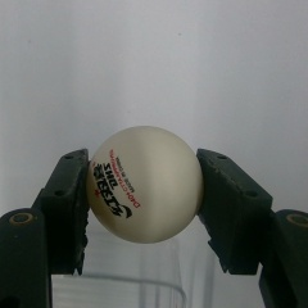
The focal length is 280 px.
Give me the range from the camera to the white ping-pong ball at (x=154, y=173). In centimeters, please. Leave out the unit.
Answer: 7.6
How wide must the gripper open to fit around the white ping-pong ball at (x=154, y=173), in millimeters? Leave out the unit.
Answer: 34
